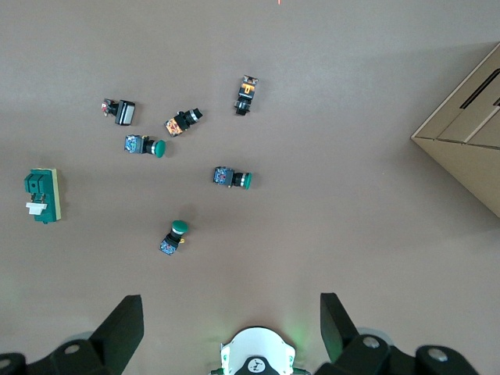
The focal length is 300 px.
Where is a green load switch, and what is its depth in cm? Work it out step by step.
Pixel: (41, 183)
Edge pixels: (39, 169), (44, 223)
Span in the image = √((44 - 39)² + (223 - 169)²) = 54 px
Physical span ≈ 12.5 cm
Depth = focal length × physical span / span in the image = 300 × 12.5 / 54 = 69.4 cm
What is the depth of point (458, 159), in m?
0.537
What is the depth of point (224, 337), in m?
0.777
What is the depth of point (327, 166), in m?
0.663
